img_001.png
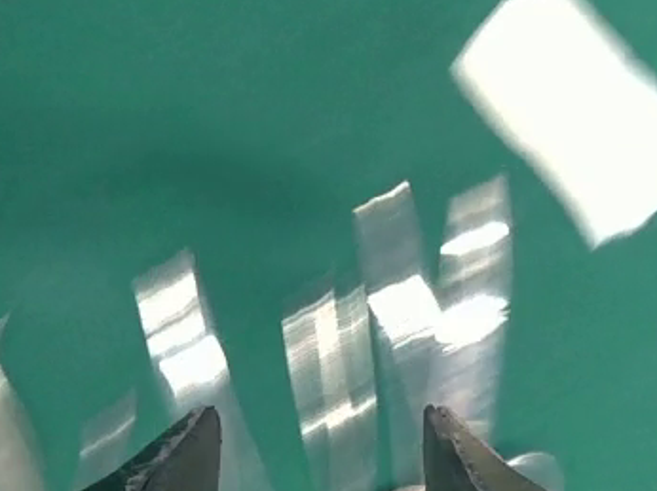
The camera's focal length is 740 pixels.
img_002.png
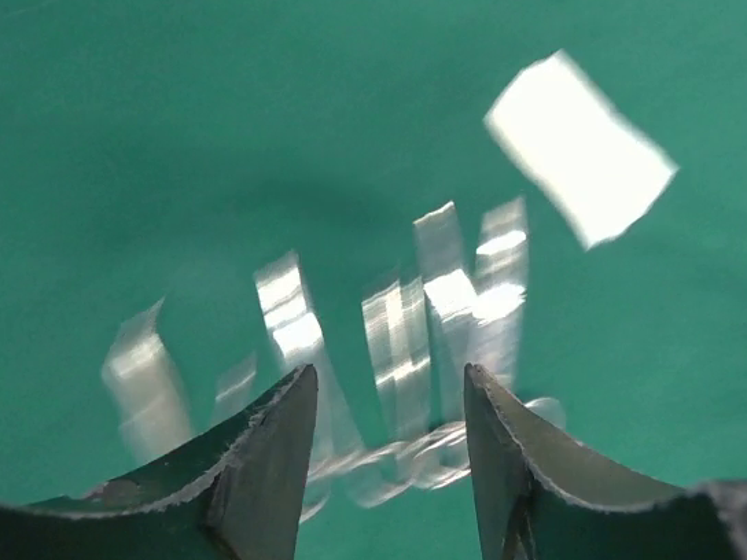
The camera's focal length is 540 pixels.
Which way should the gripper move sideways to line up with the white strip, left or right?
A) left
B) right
B

